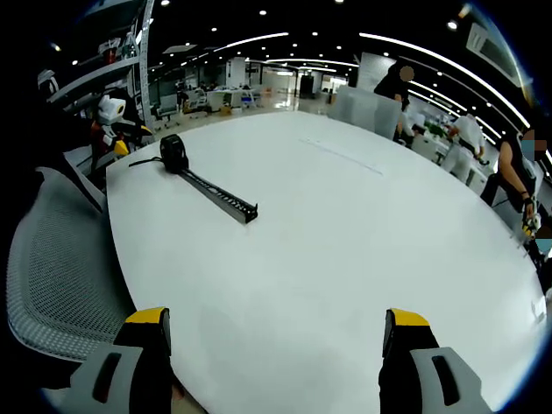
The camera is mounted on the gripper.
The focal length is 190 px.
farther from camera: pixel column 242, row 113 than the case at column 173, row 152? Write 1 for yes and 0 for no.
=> 1
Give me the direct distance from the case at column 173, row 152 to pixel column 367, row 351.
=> 19 inches.
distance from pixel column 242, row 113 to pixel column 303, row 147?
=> 159 inches.
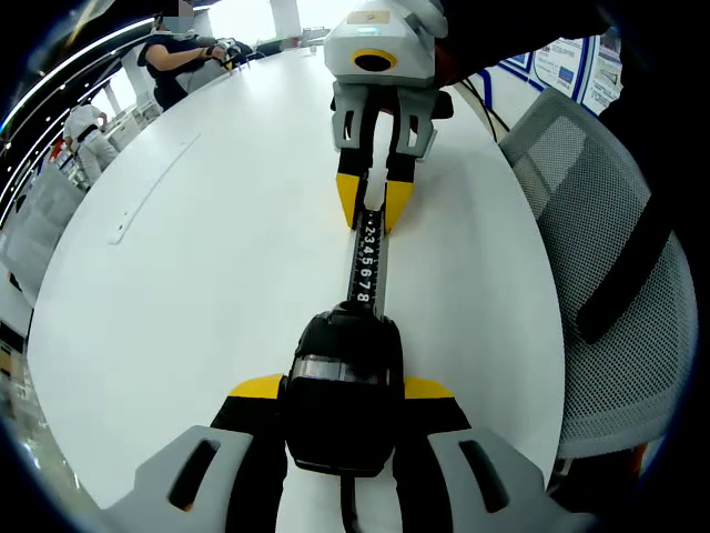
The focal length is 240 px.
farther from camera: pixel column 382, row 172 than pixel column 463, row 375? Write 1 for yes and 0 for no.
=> 1
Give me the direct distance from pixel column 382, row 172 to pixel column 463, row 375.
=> 9 inches.
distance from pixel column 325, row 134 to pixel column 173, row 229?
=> 10 inches.
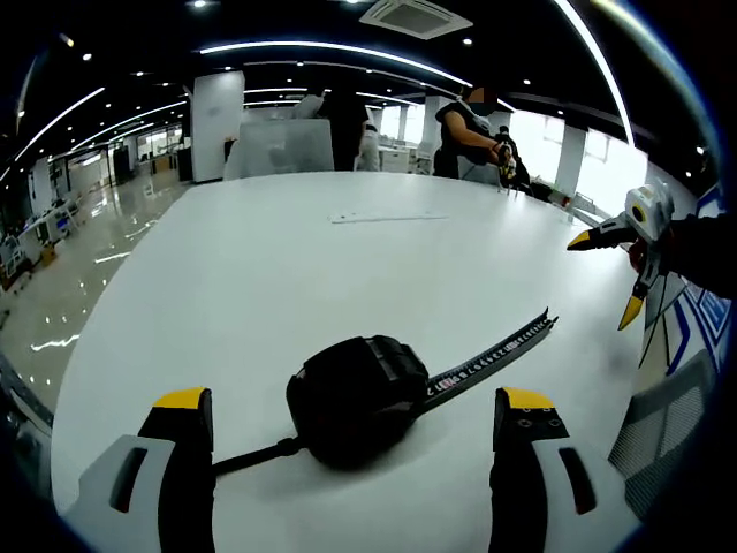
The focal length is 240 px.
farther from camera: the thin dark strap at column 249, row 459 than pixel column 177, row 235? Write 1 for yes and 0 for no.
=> 0
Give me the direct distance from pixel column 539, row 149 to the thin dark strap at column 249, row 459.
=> 265 inches.
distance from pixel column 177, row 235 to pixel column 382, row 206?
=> 21 inches.
